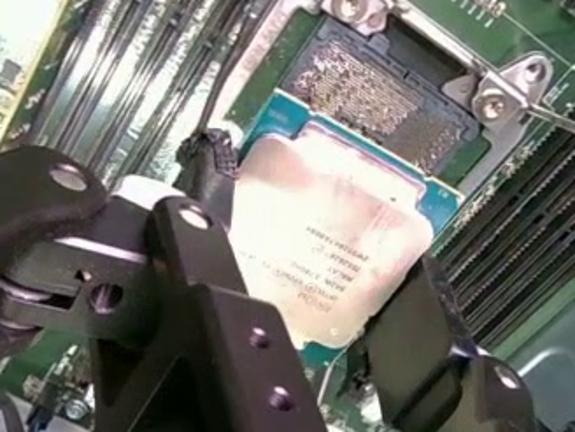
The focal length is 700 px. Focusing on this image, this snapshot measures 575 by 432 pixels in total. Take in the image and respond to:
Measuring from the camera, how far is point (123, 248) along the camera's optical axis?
0.11 m

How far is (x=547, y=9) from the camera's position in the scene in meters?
0.18

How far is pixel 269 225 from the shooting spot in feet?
0.48

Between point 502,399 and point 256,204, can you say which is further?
point 256,204

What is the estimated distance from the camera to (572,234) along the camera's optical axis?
20.9cm

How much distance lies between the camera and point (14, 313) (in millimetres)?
102

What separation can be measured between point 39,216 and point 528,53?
139mm

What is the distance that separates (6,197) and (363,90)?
11.5cm

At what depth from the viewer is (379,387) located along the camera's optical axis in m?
0.15

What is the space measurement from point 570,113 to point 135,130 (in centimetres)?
11.9

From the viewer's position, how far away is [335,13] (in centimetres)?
17.7

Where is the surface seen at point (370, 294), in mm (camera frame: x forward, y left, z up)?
(156, -19, -18)

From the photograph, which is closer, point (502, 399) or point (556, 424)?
point (502, 399)

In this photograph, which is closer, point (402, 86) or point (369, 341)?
point (369, 341)

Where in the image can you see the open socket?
(384,88)

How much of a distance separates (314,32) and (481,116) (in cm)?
4.9

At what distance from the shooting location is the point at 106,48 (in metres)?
0.18

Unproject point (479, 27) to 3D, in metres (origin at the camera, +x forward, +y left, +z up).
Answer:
(0.184, -0.049, 0.048)

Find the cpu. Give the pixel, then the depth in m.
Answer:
(319, 236), 0.148 m
